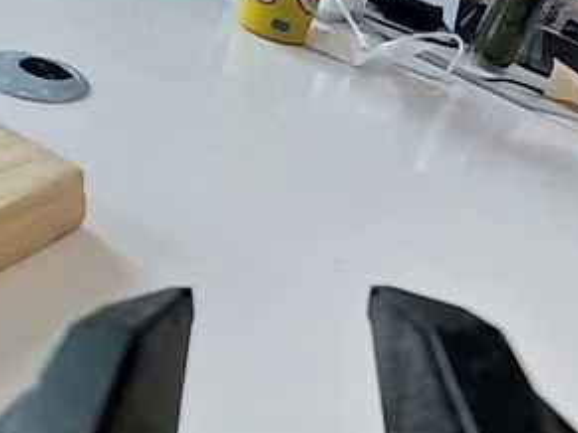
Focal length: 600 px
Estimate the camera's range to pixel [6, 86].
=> about 312 millimeters
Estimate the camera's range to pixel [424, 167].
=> about 423 millimeters
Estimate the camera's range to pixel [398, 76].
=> about 608 millimeters
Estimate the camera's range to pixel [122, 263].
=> about 229 millimeters
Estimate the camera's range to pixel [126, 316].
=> about 82 millimeters
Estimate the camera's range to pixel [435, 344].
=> about 75 millimeters
